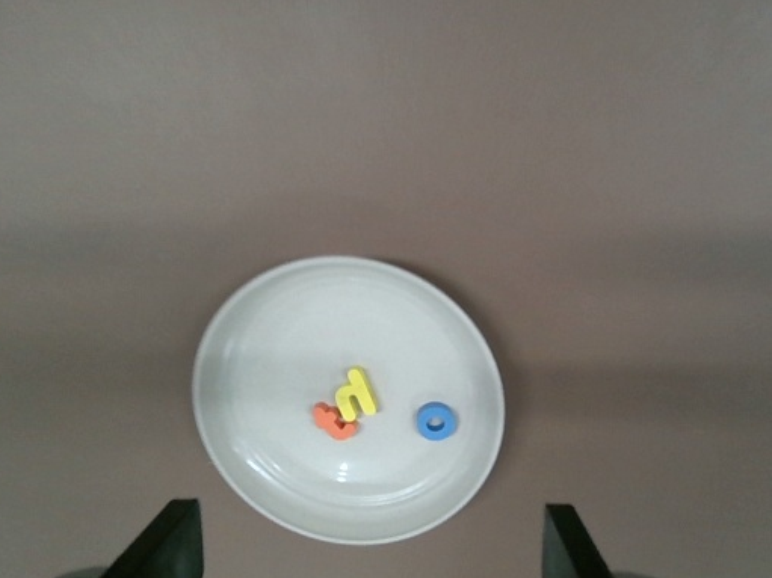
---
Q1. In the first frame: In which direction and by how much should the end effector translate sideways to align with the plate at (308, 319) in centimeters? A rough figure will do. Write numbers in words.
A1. Six centimetres to the left.

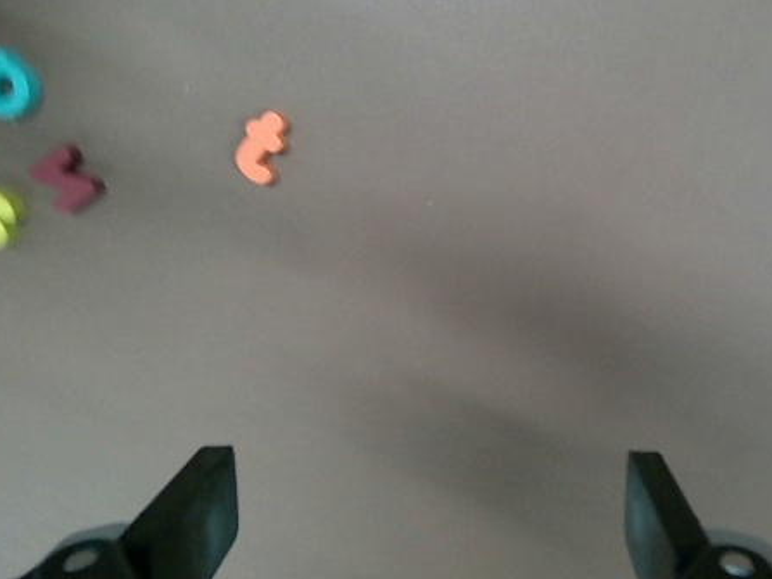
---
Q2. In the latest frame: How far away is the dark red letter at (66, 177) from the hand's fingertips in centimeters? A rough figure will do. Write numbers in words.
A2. Twenty-three centimetres.

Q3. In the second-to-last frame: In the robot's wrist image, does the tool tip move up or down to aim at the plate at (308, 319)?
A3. Up.

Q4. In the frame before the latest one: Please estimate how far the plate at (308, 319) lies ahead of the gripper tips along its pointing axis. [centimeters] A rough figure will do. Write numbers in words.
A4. Twenty-one centimetres.

